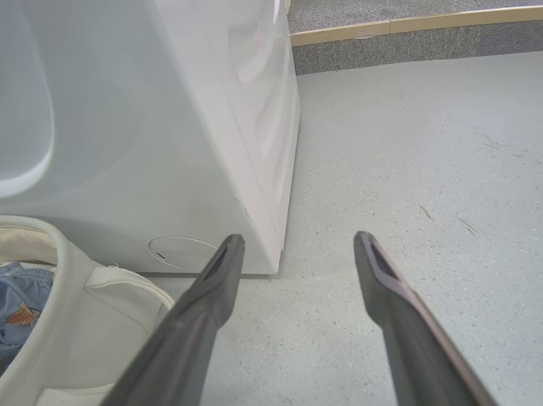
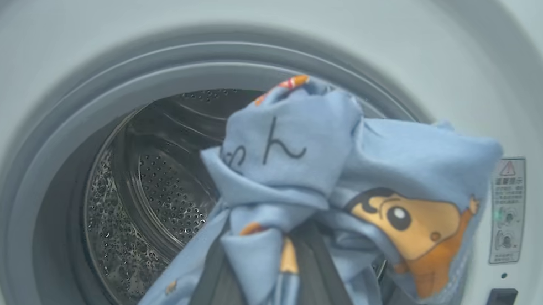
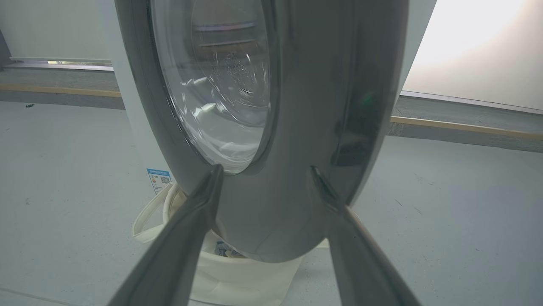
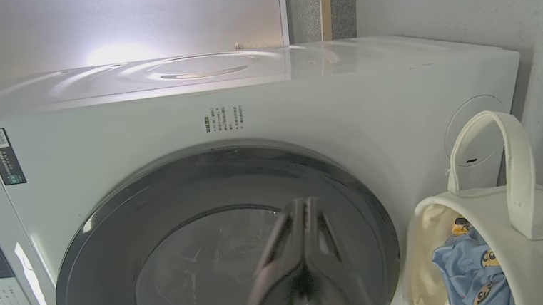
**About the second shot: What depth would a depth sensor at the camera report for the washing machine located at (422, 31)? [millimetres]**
152 millimeters.

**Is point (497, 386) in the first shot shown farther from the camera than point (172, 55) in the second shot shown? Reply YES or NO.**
YES.

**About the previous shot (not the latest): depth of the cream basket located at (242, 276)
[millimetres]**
358 millimeters.

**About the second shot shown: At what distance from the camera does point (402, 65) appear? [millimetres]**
158 millimeters.

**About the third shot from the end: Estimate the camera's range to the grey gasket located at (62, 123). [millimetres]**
151 millimeters.

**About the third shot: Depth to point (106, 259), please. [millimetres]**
503 millimeters.

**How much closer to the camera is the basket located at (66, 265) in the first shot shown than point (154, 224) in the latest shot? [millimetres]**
170 millimeters.

